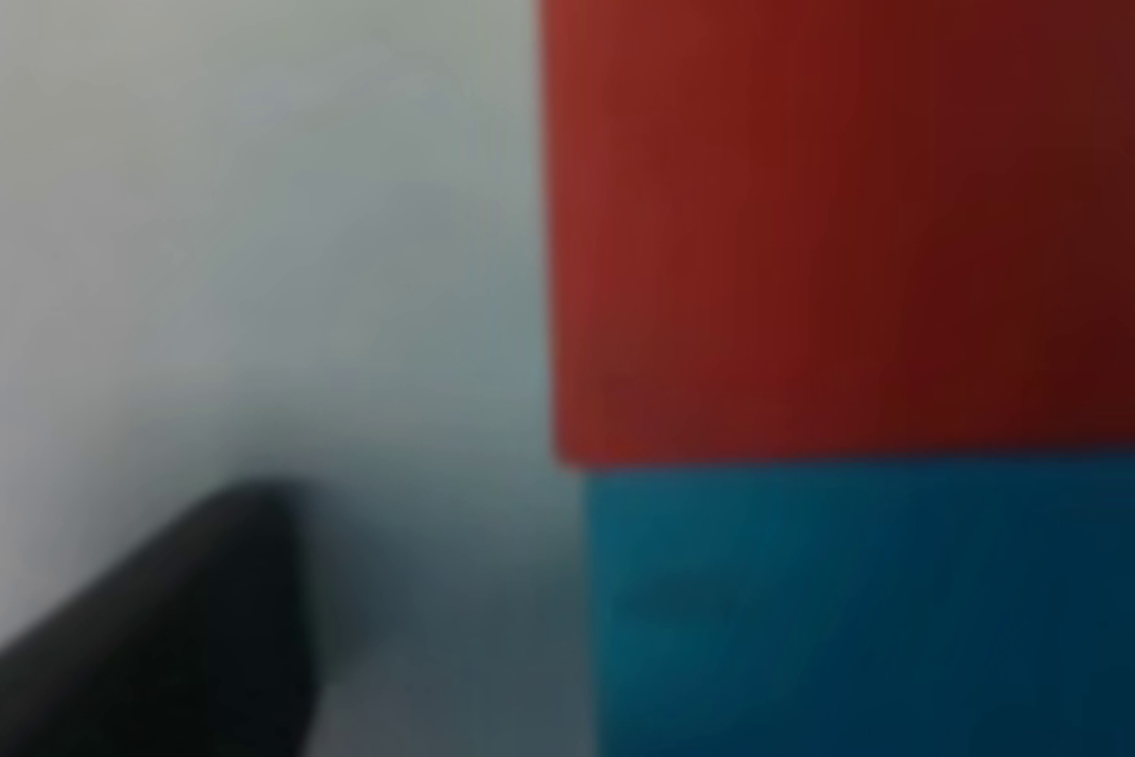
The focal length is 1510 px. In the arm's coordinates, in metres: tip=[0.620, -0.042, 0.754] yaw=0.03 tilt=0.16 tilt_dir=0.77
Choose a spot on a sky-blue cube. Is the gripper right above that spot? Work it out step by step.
Sky-blue cube: at (975, 614)
Where the gripper would land: (826, 559)
Offset right in the image: about 0.009 m
Offset up in the image: about 0.001 m
Image right, in the arm's axes = (cos(yaw), sin(yaw)) = (cos(0.03), sin(0.03)) = (1.000, 0.030)
Image up, in the arm's axes = (-sin(yaw), cos(yaw)) = (-0.030, 1.000)
Move = offset right * image right + offset up * image up = 0.009 * (1.000, 0.030) + 0.001 * (-0.030, 1.000) = (0.009, 0.001) m
New position = tip + move = (0.620, -0.042) + (0.009, 0.001) = (0.629, -0.041) m
Length of the move = sqrt(0.009^2 + 0.001^2) = 0.009 m
Lined up (within 0.02 m)? 0.009 < 0.02, so yes
